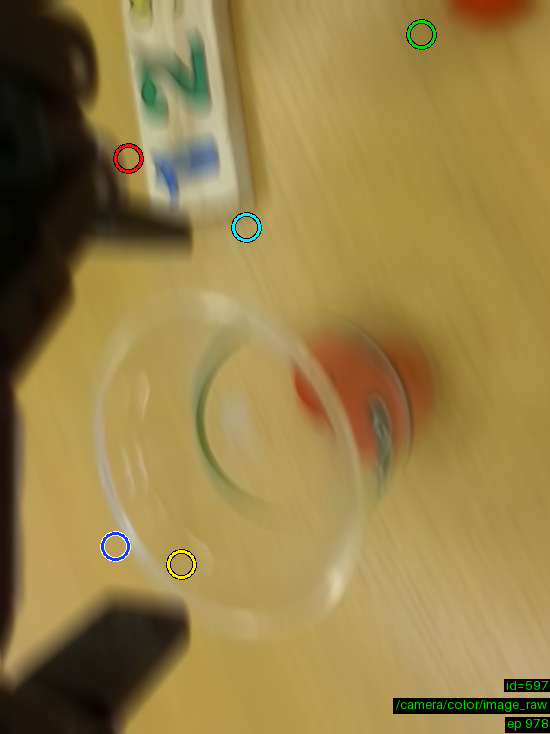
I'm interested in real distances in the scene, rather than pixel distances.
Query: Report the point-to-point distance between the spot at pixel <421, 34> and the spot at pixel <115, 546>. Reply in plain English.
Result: About 31.8 centimeters, straight-line.
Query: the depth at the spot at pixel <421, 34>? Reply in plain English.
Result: It's 23.5 centimeters away.
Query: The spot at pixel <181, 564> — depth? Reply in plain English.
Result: Maybe 22.0 centimeters.
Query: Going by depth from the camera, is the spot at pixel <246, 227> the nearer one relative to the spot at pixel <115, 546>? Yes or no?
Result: Yes.
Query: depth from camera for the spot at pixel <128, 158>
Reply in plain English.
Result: Around 33.2 centimeters.
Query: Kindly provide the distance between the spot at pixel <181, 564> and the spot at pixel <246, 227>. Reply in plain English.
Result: ~15.1 centimeters
